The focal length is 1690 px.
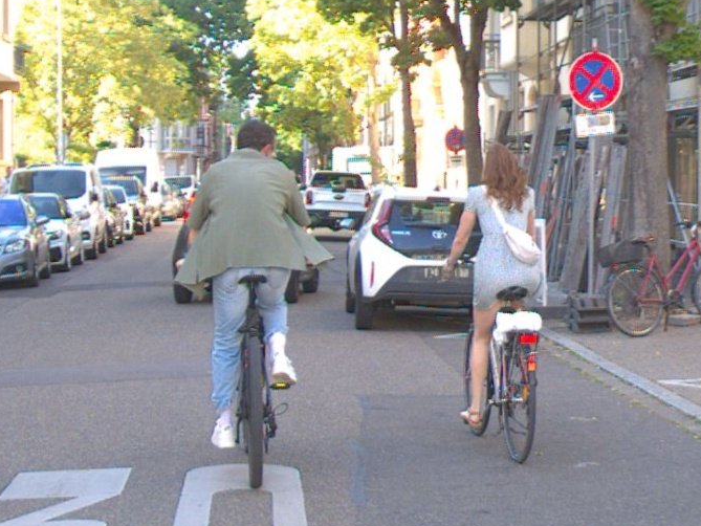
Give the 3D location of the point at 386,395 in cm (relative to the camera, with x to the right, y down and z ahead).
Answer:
(27, 94, 1275)

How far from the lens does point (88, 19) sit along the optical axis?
7846 cm

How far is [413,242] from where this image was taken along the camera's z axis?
18.4 m

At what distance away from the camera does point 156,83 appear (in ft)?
250

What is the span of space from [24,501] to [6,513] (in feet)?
0.60

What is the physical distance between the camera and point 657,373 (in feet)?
46.2

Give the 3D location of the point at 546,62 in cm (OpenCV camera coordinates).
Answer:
(475, -465, 4089)

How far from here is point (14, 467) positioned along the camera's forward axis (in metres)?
9.64

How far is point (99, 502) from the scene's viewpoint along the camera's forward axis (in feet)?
27.7

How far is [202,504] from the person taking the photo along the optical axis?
837 cm

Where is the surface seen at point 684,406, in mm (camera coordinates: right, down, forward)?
(2409, 993, 12109)

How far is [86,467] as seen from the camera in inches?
376

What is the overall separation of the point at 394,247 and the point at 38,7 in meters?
60.0

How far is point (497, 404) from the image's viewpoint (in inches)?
404
